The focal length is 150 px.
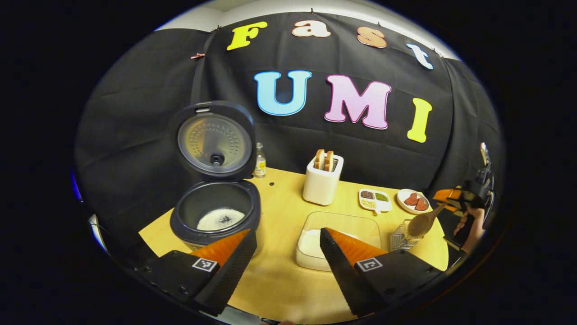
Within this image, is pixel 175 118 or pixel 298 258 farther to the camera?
pixel 298 258

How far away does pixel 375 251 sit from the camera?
7.5 cm

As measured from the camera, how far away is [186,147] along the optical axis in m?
0.323

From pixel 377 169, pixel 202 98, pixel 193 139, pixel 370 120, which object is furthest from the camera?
pixel 202 98

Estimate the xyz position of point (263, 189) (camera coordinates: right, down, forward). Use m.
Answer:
(-0.116, 0.123, 0.660)

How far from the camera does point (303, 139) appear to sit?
78.6 cm

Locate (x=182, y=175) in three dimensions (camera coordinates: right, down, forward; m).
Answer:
(-0.750, 0.078, 0.831)

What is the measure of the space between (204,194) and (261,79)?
74.9cm

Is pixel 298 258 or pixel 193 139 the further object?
pixel 193 139

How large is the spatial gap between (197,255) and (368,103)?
0.845m

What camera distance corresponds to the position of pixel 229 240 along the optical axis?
0.107m

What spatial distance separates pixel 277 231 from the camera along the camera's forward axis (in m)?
0.427

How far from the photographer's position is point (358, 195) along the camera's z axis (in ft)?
2.021

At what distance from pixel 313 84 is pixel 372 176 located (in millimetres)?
671

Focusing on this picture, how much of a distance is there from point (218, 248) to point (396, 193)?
825 millimetres

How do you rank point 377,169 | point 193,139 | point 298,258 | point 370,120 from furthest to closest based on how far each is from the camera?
point 377,169 > point 370,120 > point 193,139 > point 298,258

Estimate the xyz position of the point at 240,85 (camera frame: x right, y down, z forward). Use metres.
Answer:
(-0.294, -0.574, 0.740)

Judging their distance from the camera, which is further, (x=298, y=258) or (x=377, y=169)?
(x=377, y=169)

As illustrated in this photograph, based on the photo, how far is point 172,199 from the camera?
0.744 meters

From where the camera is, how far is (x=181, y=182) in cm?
82.2

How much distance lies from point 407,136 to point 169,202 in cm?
156.6

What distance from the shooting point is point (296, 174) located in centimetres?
81.6

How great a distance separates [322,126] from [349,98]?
0.231 metres
